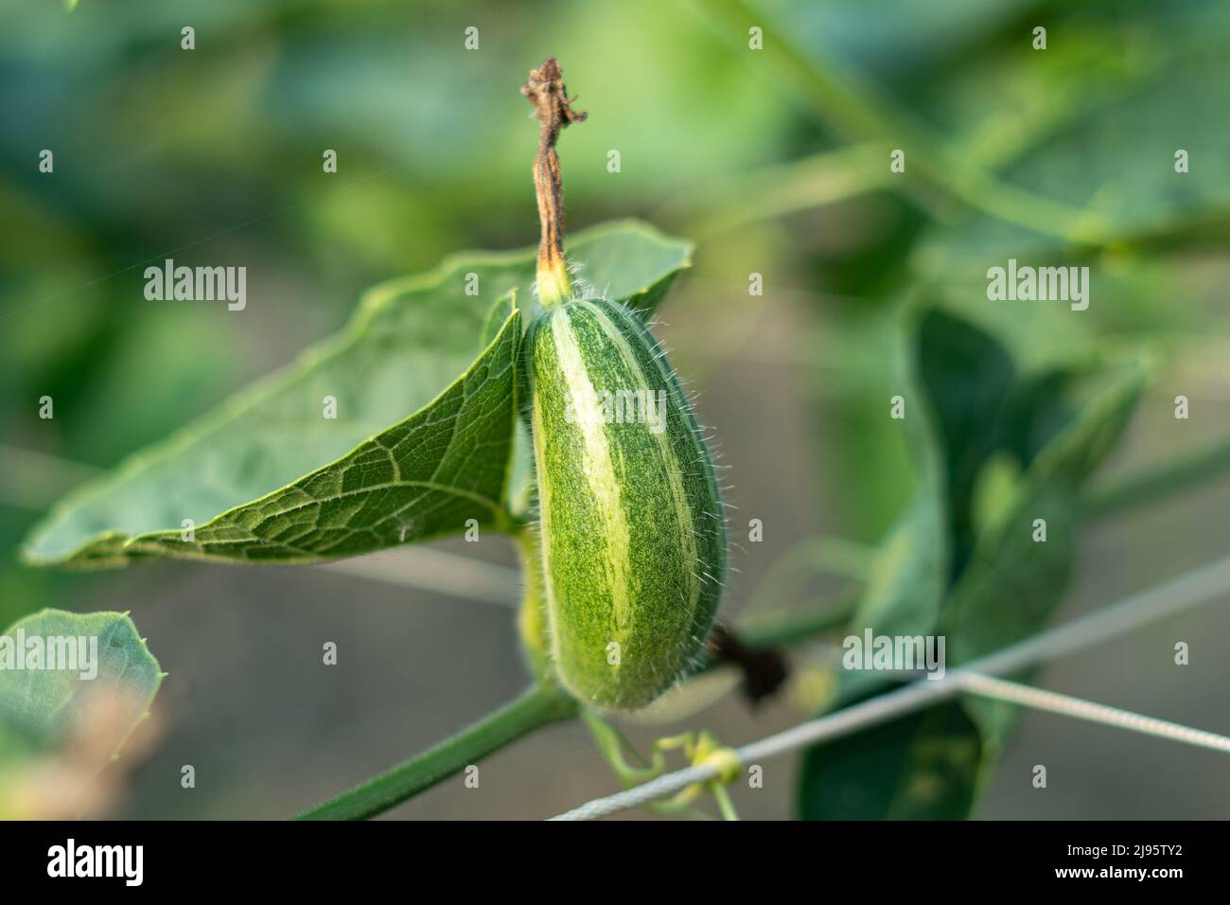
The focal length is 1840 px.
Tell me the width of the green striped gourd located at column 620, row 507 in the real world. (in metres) I'd estimate 0.02 metres.
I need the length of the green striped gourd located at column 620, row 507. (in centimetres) 5 centimetres.
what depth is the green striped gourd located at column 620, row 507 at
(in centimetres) Depth: 20 centimetres.
